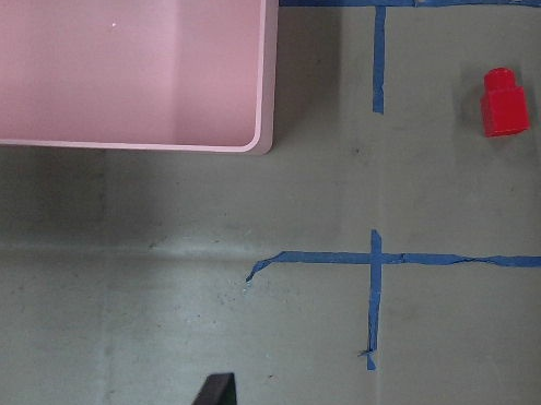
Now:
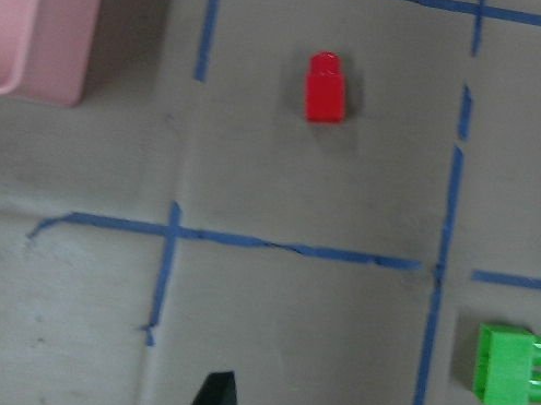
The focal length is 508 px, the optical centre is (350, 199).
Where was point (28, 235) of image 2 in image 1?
[246, 278]
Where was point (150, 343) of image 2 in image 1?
[371, 367]
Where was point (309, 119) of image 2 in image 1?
[491, 135]
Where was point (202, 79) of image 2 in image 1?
[381, 110]
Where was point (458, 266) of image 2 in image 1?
out of view
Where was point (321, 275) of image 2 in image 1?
[522, 282]
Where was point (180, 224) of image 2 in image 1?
[382, 251]
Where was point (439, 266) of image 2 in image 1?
out of view
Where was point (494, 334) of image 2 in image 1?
out of view
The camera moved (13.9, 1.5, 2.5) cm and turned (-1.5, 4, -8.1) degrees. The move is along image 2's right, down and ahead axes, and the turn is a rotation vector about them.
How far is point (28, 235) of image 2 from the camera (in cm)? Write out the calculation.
Match in image 1: (246, 278)
Lens distortion: small
With the camera's turn undone = (246, 278) rotated by (1.5, -4, 8.1) degrees = (200, 248)
Disparity in x = 200 - 28 = 172 px
Pixels from centre = 200 - 350 = -150 px
Depth = (focal length × move right - pixels from centre × move ahead) / disparity = (508 × 13.9 - (-150) × 2.5) / 172 = (7061.2 - (-375)) / 172 = 7436.2 / 172 = 43.2 cm
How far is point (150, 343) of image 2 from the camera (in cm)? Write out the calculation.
Match in image 1: (371, 367)
Lens distortion: small
With the camera's turn undone = (371, 367) rotated by (1.5, -4, 8.1) degrees = (313, 351)
Disparity in x = 313 - 150 = 163 px
Pixels from centre = 313 - 350 = -37 px
Depth = (focal length × move right - pixels from centre × move ahead) / disparity = (508 × 13.9 - (-37) × 2.5) / 163 = (7061.2 - (-92.5)) / 163 = 7153.7 / 163 = 43.9 cm
